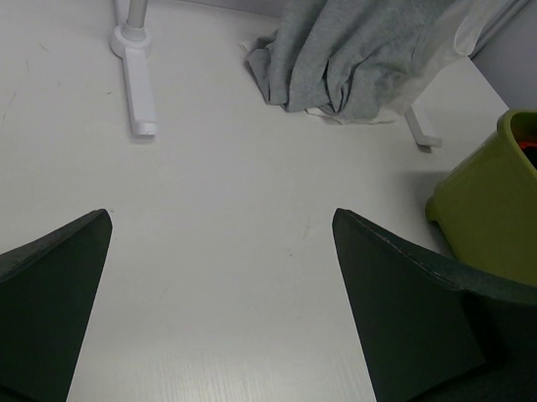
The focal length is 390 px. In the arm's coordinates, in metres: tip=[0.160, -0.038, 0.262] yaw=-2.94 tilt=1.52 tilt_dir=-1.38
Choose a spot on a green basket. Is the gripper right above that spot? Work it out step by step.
Green basket: at (483, 206)
Spot straight below the gripper: (149, 354)
Offset right in the image ≈ 0.377 m
Offset up in the image ≈ 0.170 m
Image right, in the arm's axes = (cos(yaw), sin(yaw)) = (cos(-2.94), sin(-2.94)) = (-0.980, -0.200)
Image up, in the arm's axes = (-sin(yaw), cos(yaw)) = (0.200, -0.980)
Move = offset right × image right + offset up × image up = 0.377 × (-0.980, -0.200) + 0.170 × (0.200, -0.980) = (-0.335, -0.242) m
Goal = tip + move = (0.160, -0.038) + (-0.335, -0.242) = (-0.175, -0.280) m
Distance to move = √((-0.335)² + (-0.242)²) = 0.413 m
Lined up (within 0.02 m)? 0.413 ≥ 0.02, so no
